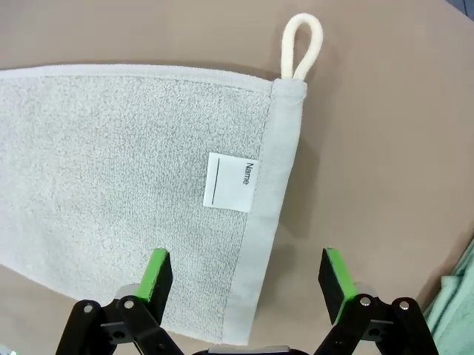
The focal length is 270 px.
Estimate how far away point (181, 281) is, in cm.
17.9
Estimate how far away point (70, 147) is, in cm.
15.0
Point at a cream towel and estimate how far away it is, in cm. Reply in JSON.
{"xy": [127, 170], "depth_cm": 15.3}
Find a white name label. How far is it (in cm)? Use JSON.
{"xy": [228, 192], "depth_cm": 15.3}
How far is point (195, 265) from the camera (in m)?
0.173
